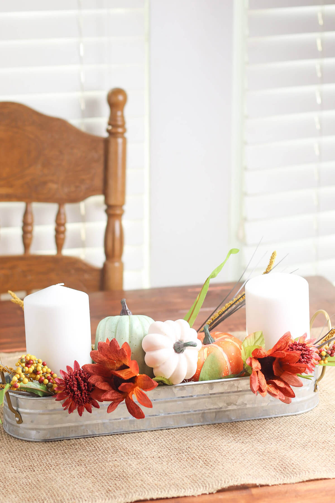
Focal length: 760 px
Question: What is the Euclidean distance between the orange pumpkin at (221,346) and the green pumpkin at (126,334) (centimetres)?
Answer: 11.3 centimetres.

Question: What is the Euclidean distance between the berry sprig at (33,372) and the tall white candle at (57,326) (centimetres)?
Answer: 5.7 centimetres.

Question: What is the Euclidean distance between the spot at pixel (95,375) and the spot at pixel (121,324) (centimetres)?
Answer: 7.6 centimetres.

